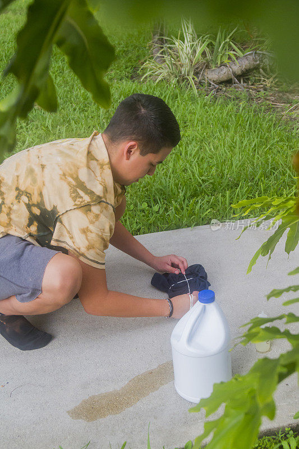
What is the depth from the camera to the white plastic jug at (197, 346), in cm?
149.0
